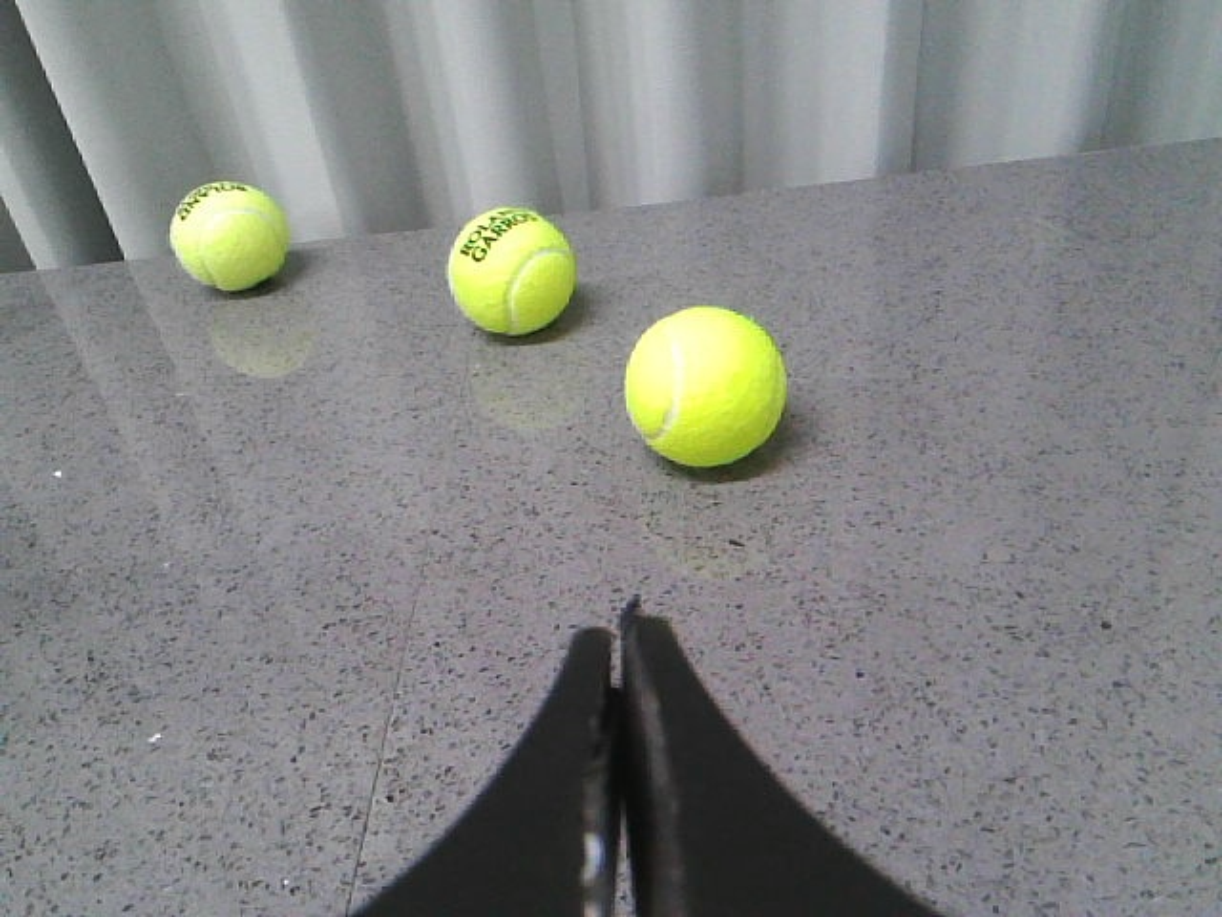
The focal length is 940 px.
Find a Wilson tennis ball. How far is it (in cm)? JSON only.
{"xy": [510, 268], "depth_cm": 47.6}
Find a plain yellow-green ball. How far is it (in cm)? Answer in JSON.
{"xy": [707, 371], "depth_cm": 36.7}
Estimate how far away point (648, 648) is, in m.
0.10
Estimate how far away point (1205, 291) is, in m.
0.48
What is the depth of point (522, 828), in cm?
7.2
